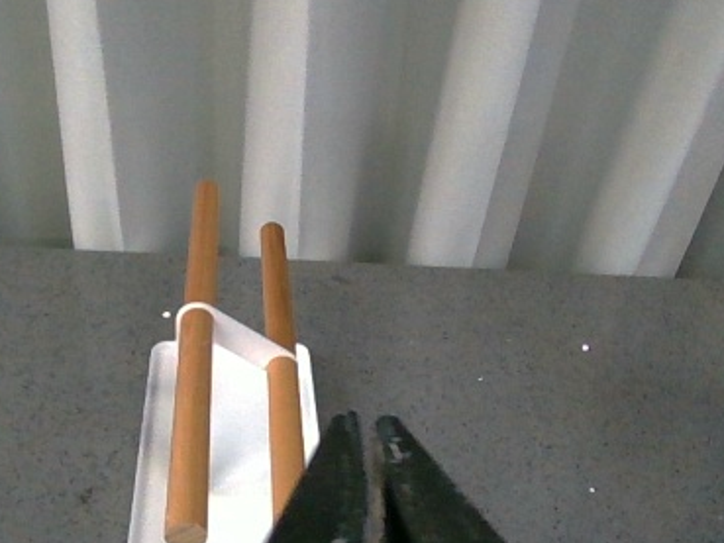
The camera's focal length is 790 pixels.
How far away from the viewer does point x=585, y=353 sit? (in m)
Depth: 0.60 m.
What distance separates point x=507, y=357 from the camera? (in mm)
Roughly 582 mm.
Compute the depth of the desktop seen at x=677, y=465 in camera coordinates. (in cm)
Close to 51 cm.
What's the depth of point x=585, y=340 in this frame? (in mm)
614 mm or so.
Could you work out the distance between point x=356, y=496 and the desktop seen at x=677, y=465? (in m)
Roughly 0.48 m.
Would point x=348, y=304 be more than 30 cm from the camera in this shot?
Yes
